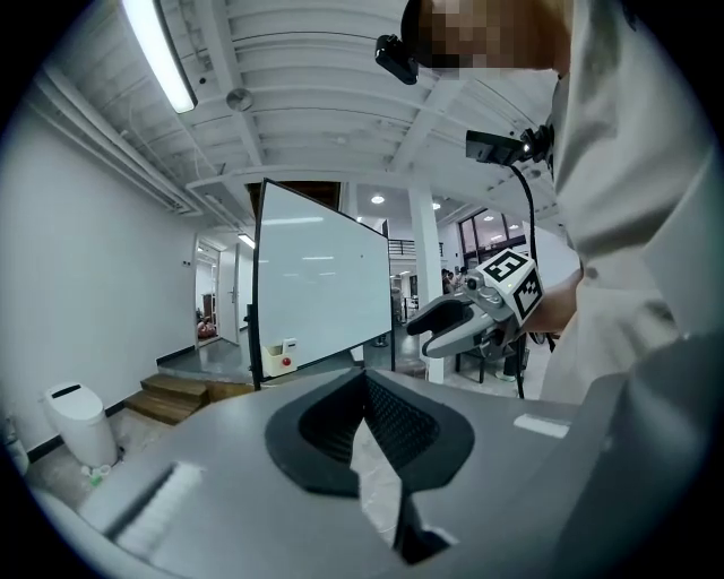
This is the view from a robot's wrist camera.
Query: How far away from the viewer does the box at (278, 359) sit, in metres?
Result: 0.583 m.
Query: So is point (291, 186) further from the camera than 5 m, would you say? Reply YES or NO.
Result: NO.
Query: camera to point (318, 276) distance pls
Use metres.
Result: 0.898 m.
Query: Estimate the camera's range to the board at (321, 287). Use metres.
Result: 0.912 m.
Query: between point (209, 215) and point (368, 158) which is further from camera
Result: Point (209, 215).
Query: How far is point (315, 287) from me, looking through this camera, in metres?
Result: 0.873 m.
